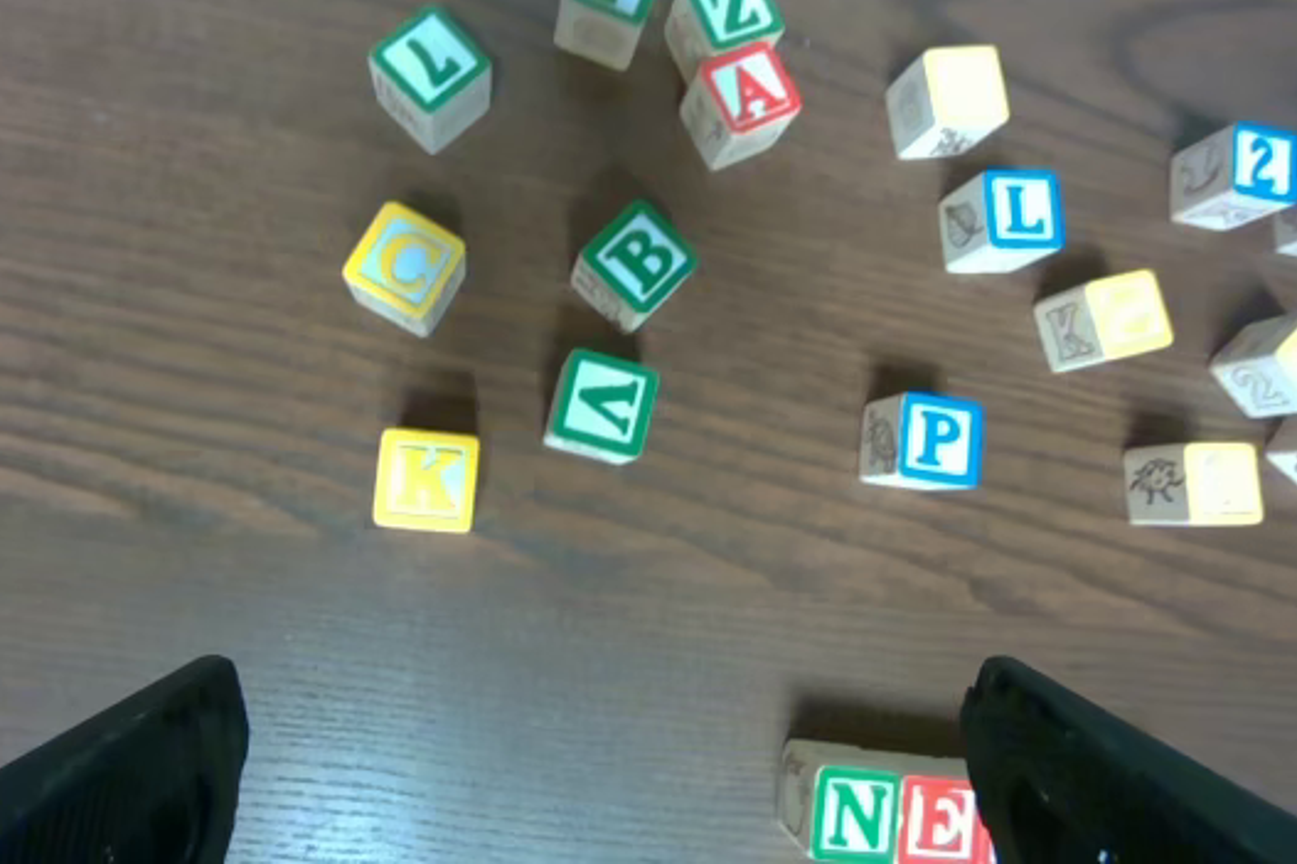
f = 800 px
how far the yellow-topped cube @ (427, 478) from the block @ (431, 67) 13.7 cm
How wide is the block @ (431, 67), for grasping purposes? 3.7 cm
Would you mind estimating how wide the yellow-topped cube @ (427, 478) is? 3.0 cm
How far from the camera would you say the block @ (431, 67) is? 26.5 cm
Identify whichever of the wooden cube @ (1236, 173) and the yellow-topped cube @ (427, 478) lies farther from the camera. the wooden cube
